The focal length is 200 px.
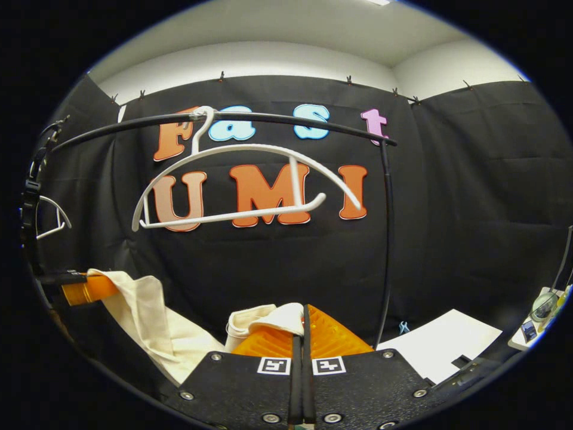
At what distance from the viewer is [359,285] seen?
97.6 cm

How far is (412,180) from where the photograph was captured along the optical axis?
99.4 cm

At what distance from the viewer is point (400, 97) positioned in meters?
1.002

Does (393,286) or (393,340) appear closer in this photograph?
(393,340)

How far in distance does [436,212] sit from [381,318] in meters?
0.946

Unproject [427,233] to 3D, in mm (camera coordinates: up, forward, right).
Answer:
(-138, 1019, 941)

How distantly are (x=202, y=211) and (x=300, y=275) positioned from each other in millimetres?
621

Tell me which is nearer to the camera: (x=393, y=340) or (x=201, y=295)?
(x=393, y=340)

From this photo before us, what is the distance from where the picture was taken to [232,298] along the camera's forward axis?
0.929 m

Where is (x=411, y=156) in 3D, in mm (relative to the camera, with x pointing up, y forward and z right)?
(437, 992, 801)

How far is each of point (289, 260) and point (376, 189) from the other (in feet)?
2.132

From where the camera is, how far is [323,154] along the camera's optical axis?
94.1 cm

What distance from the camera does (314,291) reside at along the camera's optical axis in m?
0.956

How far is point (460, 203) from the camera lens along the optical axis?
783 millimetres

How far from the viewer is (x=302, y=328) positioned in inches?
3.95

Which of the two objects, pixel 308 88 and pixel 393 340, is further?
pixel 308 88

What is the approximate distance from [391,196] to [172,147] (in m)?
1.025

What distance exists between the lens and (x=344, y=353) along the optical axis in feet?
0.224

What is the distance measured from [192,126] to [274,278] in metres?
1.019

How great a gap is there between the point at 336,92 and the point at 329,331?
1.305m

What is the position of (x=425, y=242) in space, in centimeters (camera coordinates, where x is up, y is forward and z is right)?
(-20.6, 101.4, 91.8)

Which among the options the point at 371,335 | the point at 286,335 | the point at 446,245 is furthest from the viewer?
the point at 371,335

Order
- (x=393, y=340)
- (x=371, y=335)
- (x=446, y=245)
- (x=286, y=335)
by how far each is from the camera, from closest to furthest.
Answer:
(x=286, y=335), (x=393, y=340), (x=446, y=245), (x=371, y=335)
